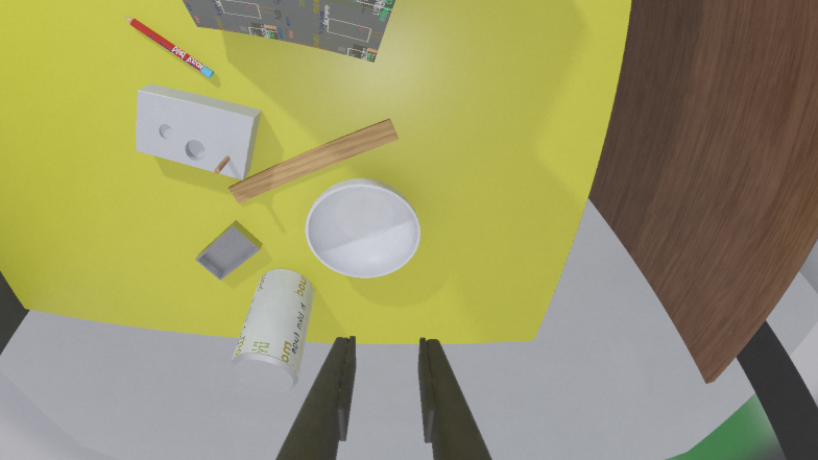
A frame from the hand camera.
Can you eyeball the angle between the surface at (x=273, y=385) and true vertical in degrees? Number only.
90

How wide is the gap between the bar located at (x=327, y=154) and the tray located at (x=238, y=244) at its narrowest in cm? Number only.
2.3

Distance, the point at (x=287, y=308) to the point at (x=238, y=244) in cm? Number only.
9.0

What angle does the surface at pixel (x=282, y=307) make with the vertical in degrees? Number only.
0

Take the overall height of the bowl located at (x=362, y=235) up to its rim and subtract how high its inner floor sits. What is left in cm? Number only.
3.1

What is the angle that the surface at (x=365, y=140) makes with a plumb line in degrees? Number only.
90

